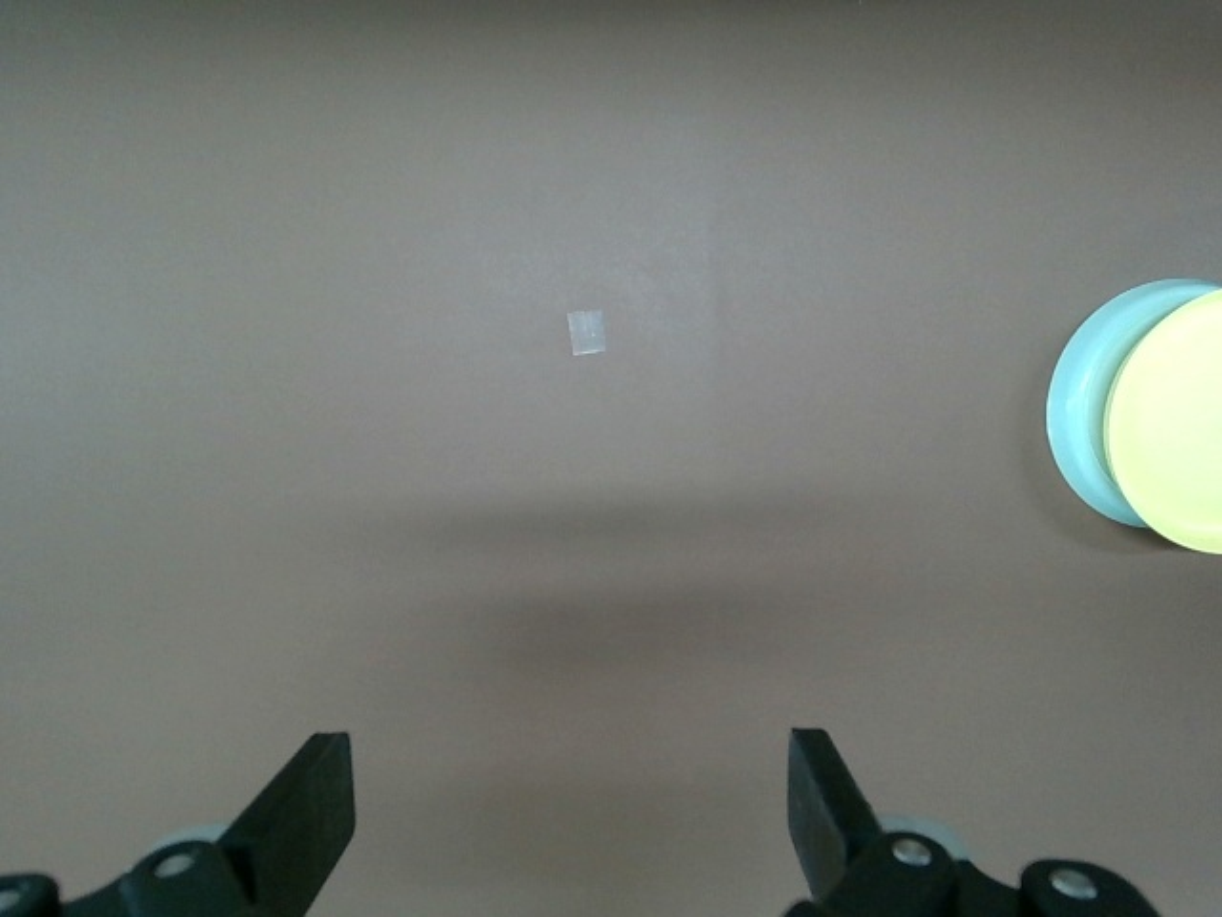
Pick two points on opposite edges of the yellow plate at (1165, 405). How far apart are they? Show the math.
True size ≈ 13.9 cm
Edges: (1163, 319), (1163, 535)
Apparent size = 535 − 319 = 216 px
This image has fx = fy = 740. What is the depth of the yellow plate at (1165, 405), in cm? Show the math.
Depth = focal length × true size ÷ apparent size = 740 × 13.9 ÷ 216 = 47.6 cm
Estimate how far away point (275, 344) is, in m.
0.533
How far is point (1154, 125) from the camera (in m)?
0.509
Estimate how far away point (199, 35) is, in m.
0.508
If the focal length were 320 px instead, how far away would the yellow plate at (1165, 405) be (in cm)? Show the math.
Depth = focal length × true size ÷ apparent size = 320 × 13.9 ÷ 216 = 20.6 cm
